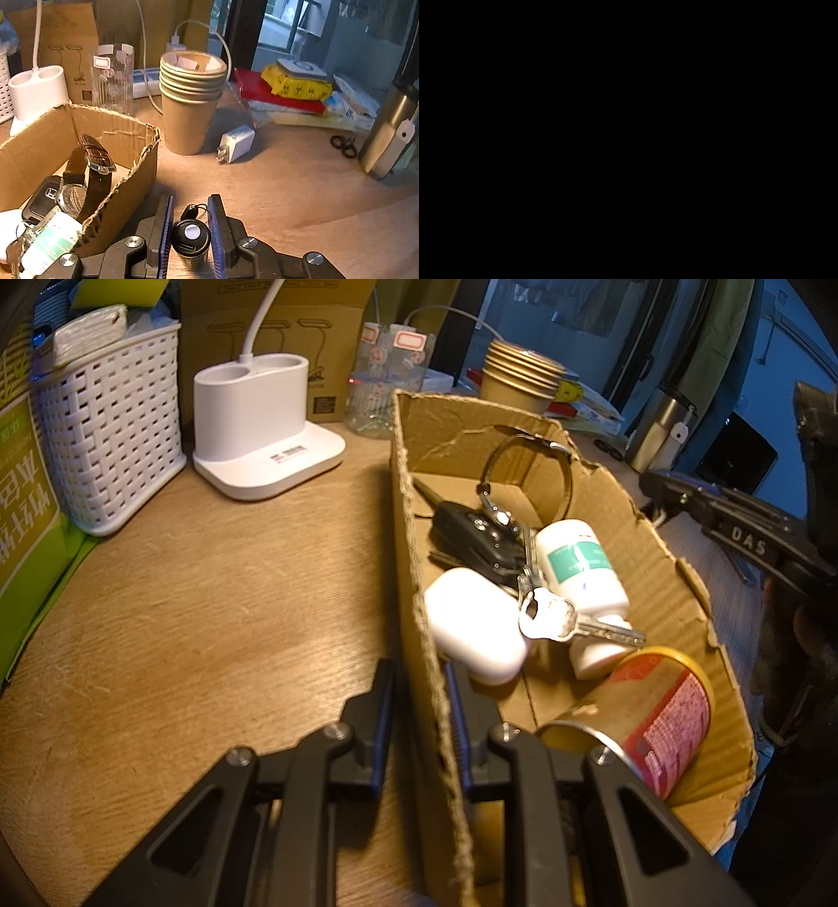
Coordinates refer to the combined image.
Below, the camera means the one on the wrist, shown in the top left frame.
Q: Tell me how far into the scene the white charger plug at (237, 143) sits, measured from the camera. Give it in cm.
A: Approximately 25.5 cm.
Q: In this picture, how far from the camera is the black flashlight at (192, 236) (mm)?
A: Approximately 104 mm.
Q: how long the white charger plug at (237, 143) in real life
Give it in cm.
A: Approximately 5.7 cm.
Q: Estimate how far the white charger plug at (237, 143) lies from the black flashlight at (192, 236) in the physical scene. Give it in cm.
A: Approximately 16.7 cm.
